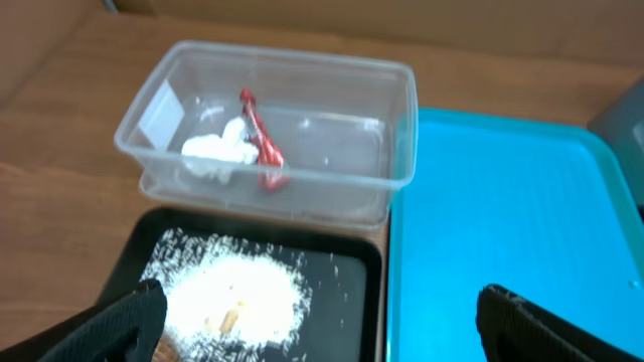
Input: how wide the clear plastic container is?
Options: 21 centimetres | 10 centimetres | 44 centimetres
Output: 21 centimetres
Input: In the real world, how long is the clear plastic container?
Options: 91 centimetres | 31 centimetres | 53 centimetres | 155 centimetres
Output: 31 centimetres
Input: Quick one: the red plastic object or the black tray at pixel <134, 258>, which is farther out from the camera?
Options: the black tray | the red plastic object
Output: the red plastic object
